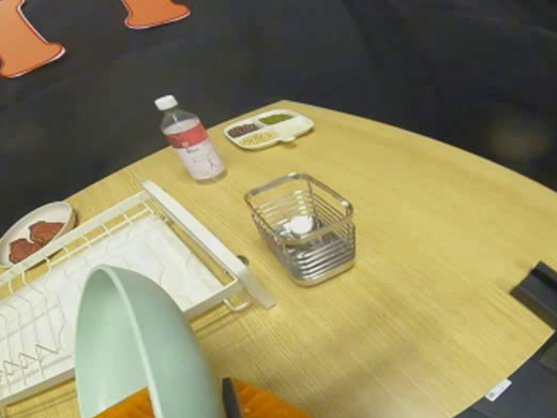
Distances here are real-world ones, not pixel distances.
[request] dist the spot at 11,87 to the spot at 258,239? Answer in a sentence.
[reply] Taking depth into account, the spot at 11,87 and the spot at 258,239 are 0.628 m apart.
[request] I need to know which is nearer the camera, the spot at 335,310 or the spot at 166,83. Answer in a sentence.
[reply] Comparing the spot at 335,310 and the spot at 166,83, the smaller distance from the camera belongs to the spot at 335,310.
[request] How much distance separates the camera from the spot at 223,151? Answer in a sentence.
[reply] The spot at 223,151 is at a depth of 0.685 m.
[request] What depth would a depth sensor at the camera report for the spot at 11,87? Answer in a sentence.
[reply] The spot at 11,87 appears at a camera distance of 0.539 m.
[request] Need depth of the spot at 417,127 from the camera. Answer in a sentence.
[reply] The camera's distance to the spot at 417,127 comes out to 1.055 m.
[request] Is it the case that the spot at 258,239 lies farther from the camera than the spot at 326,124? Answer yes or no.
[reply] No.
